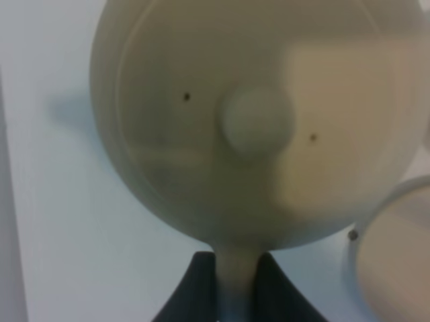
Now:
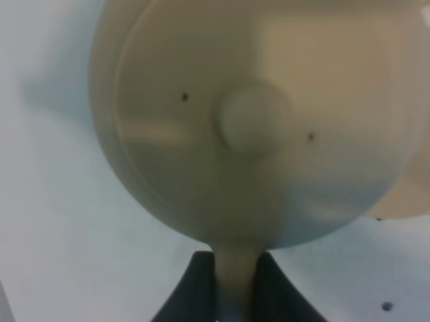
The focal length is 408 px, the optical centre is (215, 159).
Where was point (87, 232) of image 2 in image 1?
[134, 306]
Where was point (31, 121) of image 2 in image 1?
[104, 195]
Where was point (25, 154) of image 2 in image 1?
[91, 224]
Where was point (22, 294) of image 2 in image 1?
out of view
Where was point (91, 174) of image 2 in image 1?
[151, 252]
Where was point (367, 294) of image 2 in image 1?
out of view
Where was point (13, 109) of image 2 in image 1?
[88, 182]
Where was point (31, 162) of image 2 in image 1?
[95, 231]
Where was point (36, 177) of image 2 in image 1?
[96, 246]
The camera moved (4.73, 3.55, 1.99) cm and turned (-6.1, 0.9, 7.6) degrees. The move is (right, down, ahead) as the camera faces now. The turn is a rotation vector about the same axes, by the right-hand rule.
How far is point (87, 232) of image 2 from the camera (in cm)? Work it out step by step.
Same point in image 1: (134, 306)
Lens distortion: small
Corrected for the turn = (134, 306) rotated by (6.1, -0.9, -7.6) degrees = (147, 268)
Parallax in x = 147 − 87 = 60 px
Pixels from centre = 147 − 215 = -68 px
Depth = (focal length × move right − pixels from centre × move ahead) ÷ parallax = (408 × 4.73 − (-68) × 1.99) ÷ 60 = (1929.84 − (-135.32)) ÷ 60 = 2065.16 ÷ 60 = 34.4 cm
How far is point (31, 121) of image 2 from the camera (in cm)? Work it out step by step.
Same point in image 1: (104, 195)
Lens distortion: small
Corrected for the turn = (104, 195) rotated by (6.1, -0.9, -7.6) degrees = (101, 166)
Parallax in x = 101 − 31 = 70 px
Pixels from centre = 101 − 215 = -114 px
Depth = (focal length × move right − pixels from centre × move ahead) ÷ parallax = (408 × 4.73 − (-114) × 1.99) ÷ 70 = (1929.84 − (-226.86)) ÷ 70 = 2156.7 ÷ 70 = 30.8 cm
